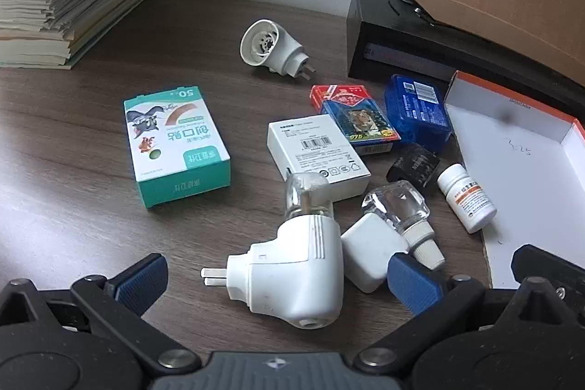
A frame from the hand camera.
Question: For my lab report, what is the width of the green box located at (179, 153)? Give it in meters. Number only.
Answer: 0.069

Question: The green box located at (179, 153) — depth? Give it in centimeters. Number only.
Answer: 24.2

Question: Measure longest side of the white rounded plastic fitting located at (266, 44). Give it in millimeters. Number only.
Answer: 75

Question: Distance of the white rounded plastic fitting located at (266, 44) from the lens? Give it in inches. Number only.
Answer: 14.1

